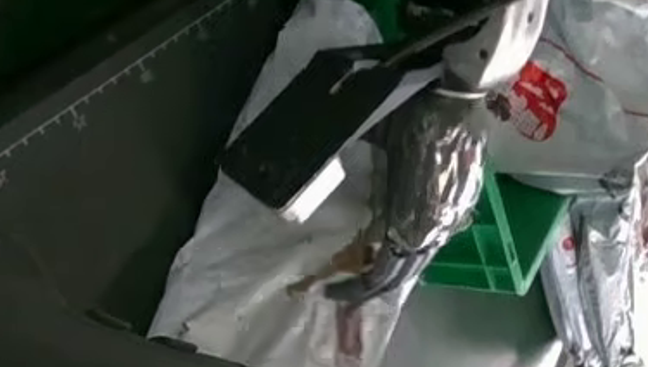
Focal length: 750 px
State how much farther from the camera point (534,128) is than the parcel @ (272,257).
279 mm
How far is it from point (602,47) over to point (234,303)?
480 mm
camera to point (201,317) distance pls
451 mm
